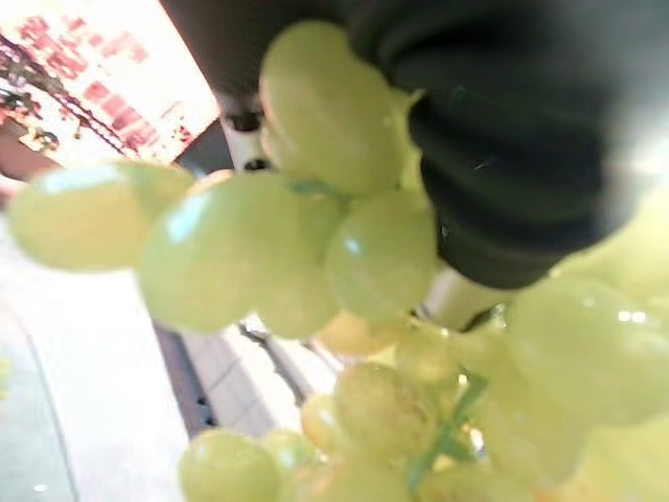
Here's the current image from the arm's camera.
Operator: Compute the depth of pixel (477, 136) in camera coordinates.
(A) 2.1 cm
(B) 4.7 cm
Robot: B
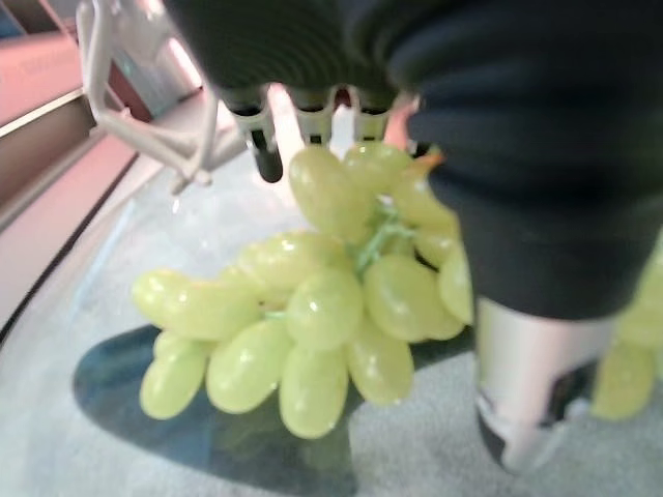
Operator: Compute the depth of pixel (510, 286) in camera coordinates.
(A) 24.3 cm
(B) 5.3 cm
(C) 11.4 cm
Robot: B
